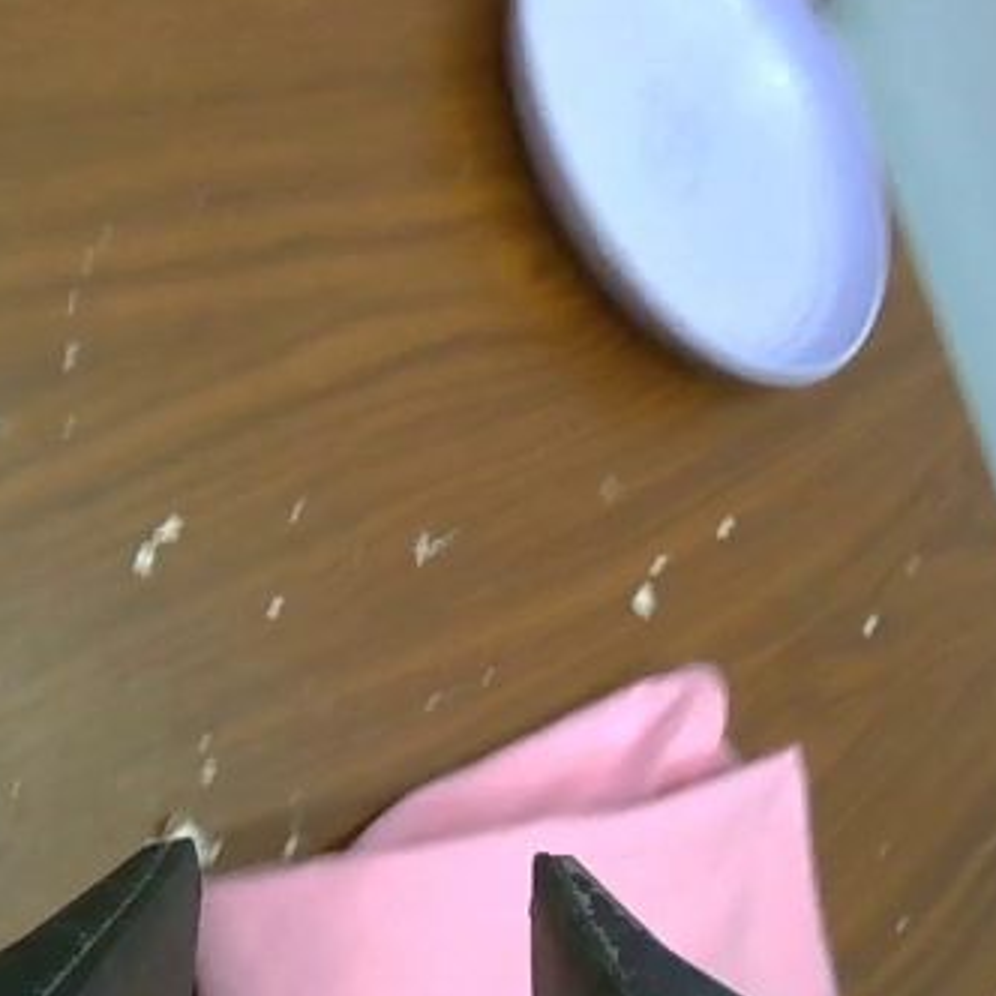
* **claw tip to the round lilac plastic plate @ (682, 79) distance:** 407mm
